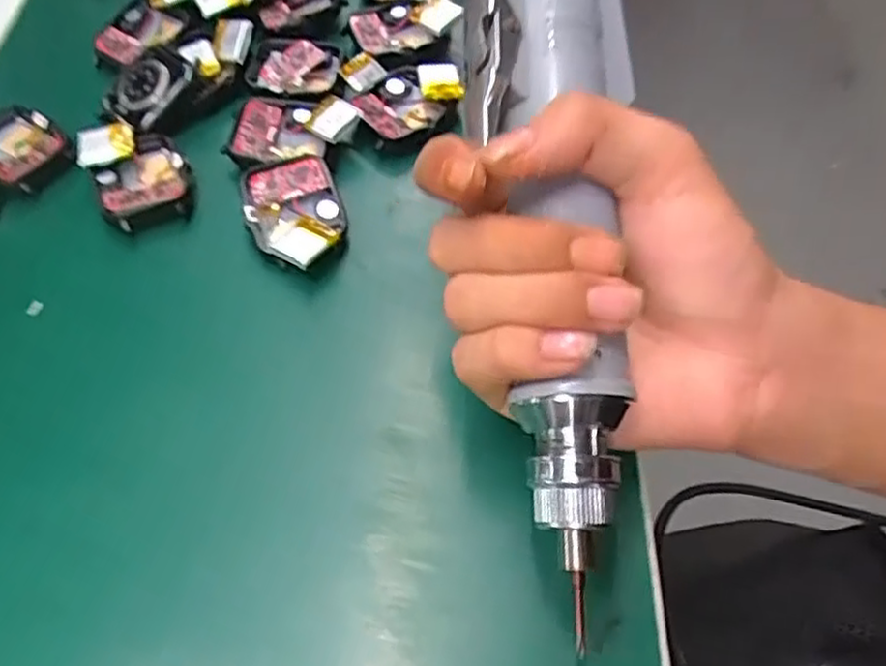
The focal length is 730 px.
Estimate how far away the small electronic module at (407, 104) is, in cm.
32.4
